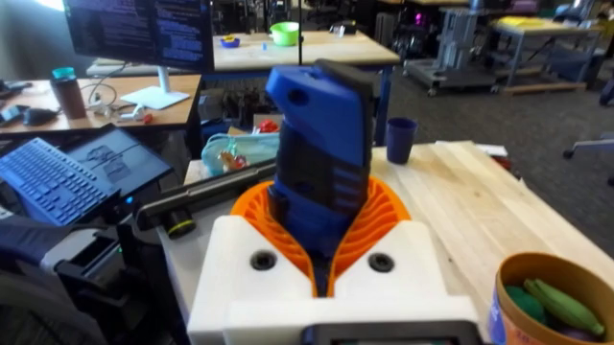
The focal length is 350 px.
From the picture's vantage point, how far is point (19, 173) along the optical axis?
2.667ft

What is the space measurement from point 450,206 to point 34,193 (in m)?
0.897

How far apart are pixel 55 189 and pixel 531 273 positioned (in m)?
0.909

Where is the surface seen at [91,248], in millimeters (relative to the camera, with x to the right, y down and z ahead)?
(-210, 78, 335)

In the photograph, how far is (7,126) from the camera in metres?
1.265

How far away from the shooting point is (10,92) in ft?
5.064

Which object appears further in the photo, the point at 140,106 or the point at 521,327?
the point at 140,106

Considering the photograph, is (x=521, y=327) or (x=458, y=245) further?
(x=458, y=245)

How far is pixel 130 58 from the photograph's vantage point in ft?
4.610

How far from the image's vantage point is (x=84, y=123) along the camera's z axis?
1.293m

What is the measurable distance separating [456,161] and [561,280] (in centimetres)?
47.6

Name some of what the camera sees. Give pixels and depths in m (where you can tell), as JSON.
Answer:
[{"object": "green vegetable", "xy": [554, 302], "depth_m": 0.458}, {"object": "screwdriver", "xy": [321, 163]}, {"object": "orange bucket", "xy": [508, 287]}]

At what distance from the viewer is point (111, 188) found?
2.442ft

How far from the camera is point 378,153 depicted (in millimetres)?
951

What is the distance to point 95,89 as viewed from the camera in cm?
156.9

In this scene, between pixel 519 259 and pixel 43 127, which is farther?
pixel 43 127

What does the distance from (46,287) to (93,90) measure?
1462 millimetres

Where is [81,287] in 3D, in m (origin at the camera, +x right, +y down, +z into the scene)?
(-0.204, 0.106, 0.311)
